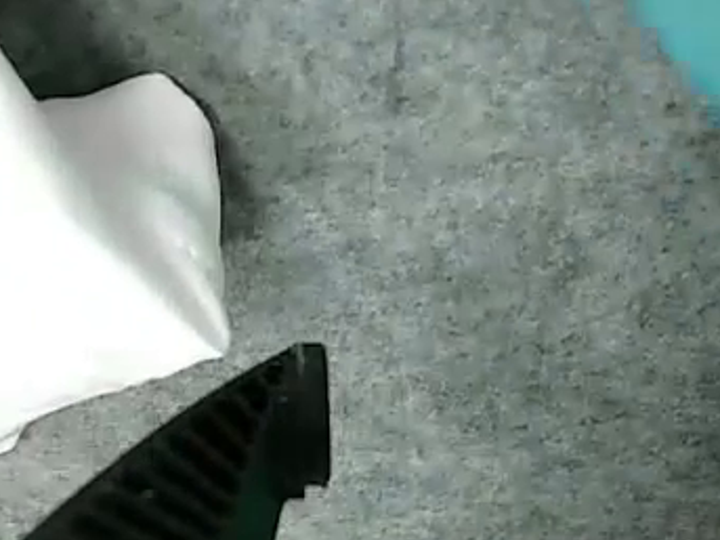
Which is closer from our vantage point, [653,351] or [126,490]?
[126,490]

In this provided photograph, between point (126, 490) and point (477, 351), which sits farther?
point (477, 351)

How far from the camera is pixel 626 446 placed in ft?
0.747

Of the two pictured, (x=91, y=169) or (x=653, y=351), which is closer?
(x=91, y=169)

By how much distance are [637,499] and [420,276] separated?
89 mm

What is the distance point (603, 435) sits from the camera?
0.225 metres

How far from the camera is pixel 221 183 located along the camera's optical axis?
181 mm

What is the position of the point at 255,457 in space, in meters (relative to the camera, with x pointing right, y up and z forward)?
(-0.012, -0.021, 0.110)

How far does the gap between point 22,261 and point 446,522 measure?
135 millimetres

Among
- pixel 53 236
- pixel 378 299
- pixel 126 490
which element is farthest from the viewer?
pixel 378 299

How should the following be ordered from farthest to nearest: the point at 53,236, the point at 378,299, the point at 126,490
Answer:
the point at 378,299 → the point at 53,236 → the point at 126,490

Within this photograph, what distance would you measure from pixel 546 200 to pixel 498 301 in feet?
0.085

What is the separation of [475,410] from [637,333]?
4.0 centimetres

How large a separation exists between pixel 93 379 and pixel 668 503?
15.0cm

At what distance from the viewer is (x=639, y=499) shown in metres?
0.239

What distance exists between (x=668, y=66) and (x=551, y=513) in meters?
0.120

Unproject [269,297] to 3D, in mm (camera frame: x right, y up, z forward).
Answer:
(-19, -6, 197)

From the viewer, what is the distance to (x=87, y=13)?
160 millimetres

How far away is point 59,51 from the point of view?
6.45 inches

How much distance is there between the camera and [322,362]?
12.9 centimetres

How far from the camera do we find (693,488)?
23.8 cm

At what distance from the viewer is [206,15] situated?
161mm

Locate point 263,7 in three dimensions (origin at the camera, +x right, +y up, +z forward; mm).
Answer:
(-16, 44, 160)
